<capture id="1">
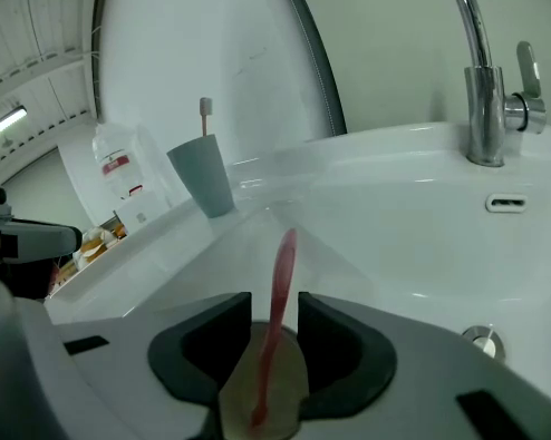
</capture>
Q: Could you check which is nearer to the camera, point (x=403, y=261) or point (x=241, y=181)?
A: point (x=403, y=261)
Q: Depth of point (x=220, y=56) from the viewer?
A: 27.3 cm
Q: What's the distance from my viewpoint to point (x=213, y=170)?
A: 23.0 cm
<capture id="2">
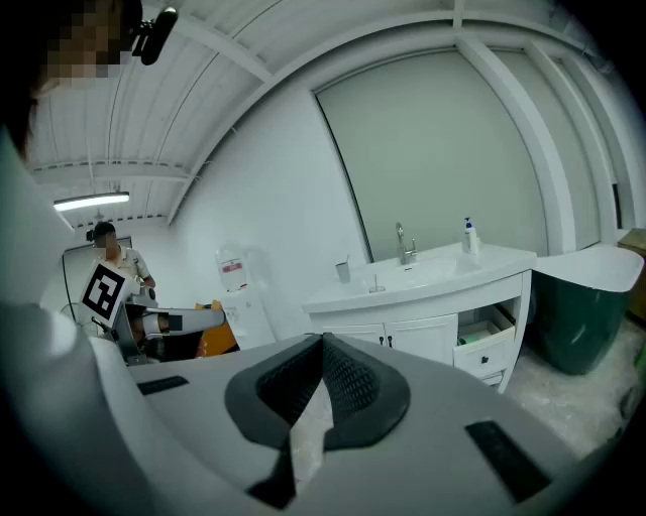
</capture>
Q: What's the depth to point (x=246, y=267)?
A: 154.4 cm
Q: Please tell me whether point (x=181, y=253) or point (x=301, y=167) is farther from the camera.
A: point (x=181, y=253)
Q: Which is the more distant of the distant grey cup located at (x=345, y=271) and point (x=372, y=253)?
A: point (x=372, y=253)
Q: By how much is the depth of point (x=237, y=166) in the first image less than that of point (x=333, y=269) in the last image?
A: 74.3 cm
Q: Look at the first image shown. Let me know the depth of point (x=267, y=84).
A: 26.2 cm
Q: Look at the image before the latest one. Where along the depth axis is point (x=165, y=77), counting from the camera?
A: 41.5 cm
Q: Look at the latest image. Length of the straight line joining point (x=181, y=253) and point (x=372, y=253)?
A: 384.6 cm
